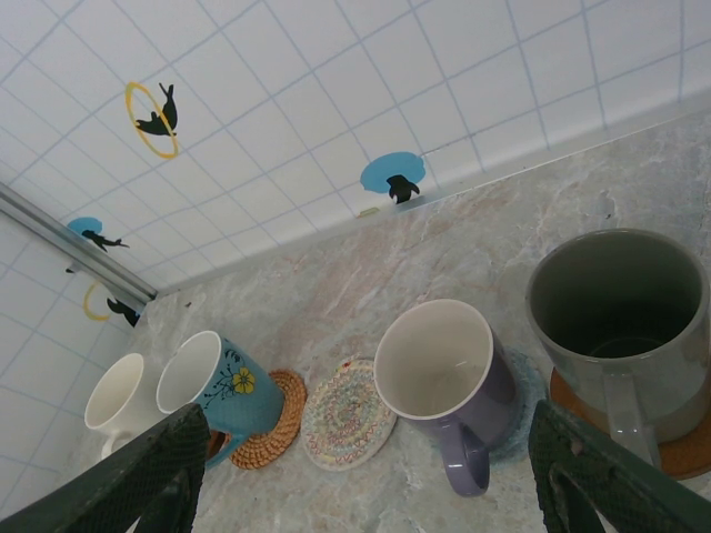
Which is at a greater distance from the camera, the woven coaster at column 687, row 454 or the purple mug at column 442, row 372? The purple mug.
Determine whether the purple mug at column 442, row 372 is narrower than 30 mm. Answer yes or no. No.
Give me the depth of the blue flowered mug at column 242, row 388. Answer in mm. Approximately 397 mm.
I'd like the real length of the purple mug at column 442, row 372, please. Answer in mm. Approximately 111 mm.
